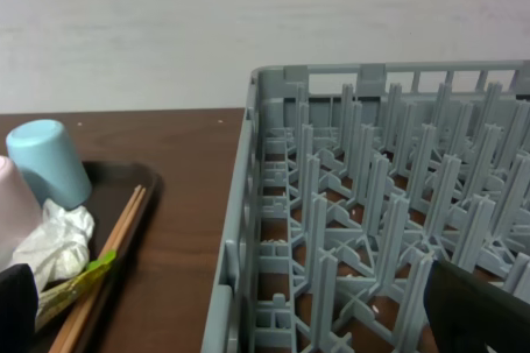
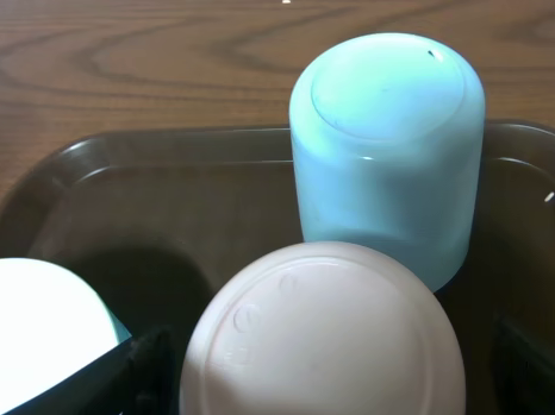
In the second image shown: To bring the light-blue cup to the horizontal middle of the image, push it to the left.
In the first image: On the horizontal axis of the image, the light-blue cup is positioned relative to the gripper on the left.
